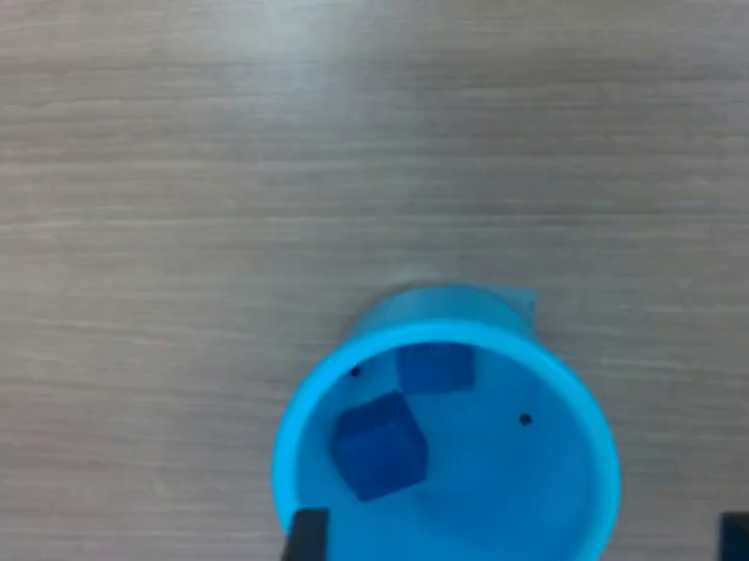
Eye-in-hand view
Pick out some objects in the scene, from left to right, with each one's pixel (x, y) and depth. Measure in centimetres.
- blue cube: [378, 447]; 24.9 cm
- blue cube: [432, 367]; 25.0 cm
- blue plastic cup: [523, 463]; 26.5 cm

